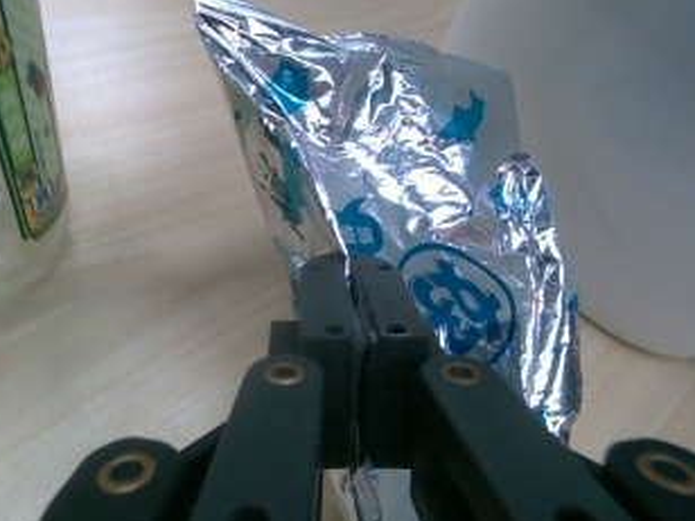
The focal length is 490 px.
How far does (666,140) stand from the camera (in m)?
0.16

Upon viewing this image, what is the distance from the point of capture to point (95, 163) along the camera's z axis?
0.18m

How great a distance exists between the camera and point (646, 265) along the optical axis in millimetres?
186

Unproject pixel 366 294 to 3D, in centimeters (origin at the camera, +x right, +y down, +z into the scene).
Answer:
(0.3, 0.6, 9.1)

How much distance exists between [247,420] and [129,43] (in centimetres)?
22.8

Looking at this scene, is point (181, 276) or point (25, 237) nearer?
point (25, 237)

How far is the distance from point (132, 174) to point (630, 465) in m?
0.18

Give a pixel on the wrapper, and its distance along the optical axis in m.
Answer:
(407, 206), 0.122 m

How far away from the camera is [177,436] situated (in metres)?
0.13

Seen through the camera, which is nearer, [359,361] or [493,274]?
[359,361]

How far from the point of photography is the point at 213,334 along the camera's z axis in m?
0.15

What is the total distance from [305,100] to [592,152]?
0.11 m

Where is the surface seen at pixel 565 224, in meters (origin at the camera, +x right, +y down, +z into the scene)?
(0.083, -0.014, 0.197)

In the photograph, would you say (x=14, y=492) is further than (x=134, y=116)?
No

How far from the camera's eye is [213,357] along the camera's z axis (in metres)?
0.15

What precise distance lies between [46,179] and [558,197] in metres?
0.17

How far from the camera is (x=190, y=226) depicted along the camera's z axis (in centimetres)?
17.4

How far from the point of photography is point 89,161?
17.7 centimetres
